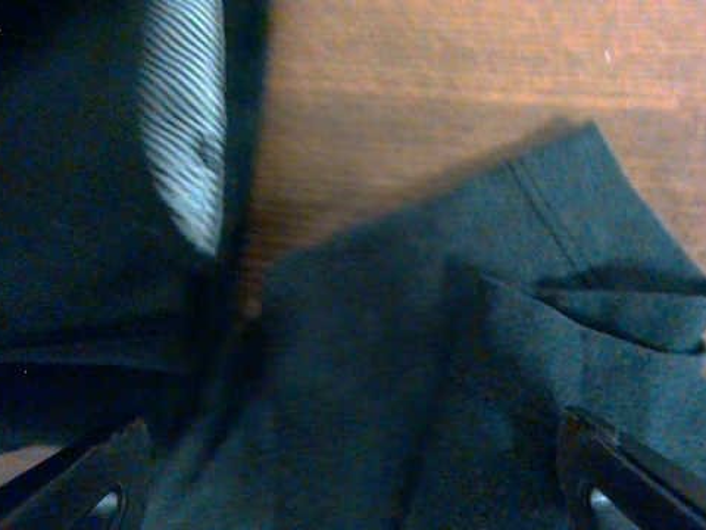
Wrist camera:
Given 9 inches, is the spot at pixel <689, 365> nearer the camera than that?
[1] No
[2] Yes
[2]
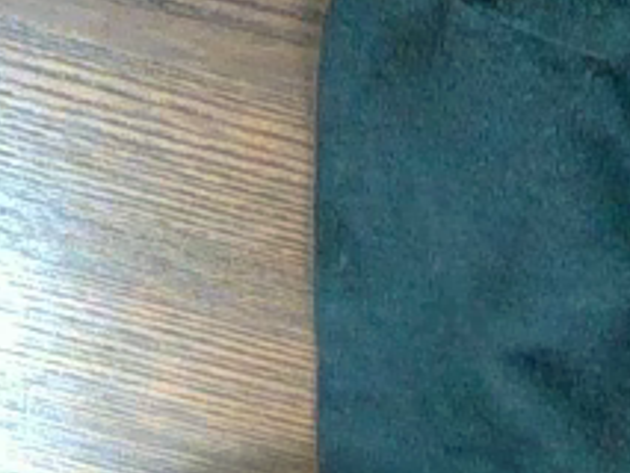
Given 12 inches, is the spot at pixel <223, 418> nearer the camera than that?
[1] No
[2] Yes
[2]
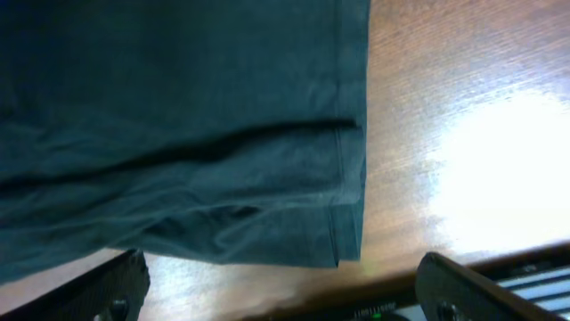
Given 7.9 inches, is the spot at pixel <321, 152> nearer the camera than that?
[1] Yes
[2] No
[2]
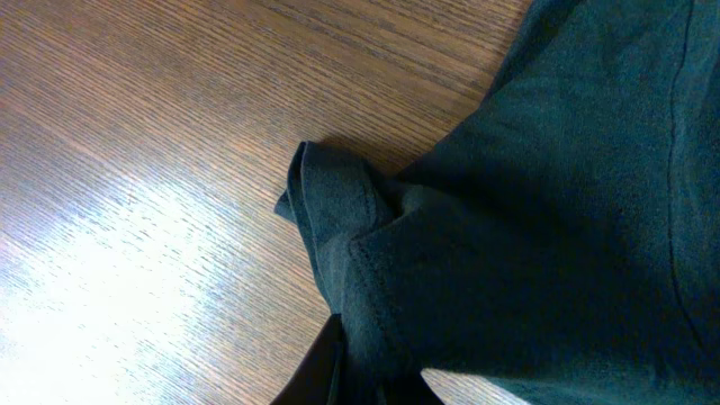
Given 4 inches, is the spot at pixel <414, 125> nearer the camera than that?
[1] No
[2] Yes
[1]
